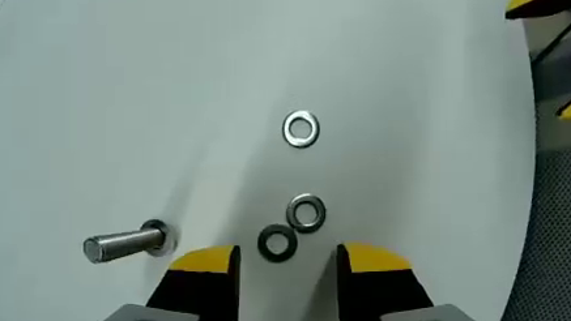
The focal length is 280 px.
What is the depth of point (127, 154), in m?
0.14
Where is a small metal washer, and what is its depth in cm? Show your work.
Location: (307, 198)
Opposite edges: (292, 227), (319, 200)
Size in the image = sqrt((319 - 292)^2 + (227 - 200)^2) = 38 px
True size: about 1.9 cm
Depth = focal length * true size / size in the image = 280 * 1.9 / 38 = 14.0 cm
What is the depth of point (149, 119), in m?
0.14
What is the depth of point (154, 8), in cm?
16.5
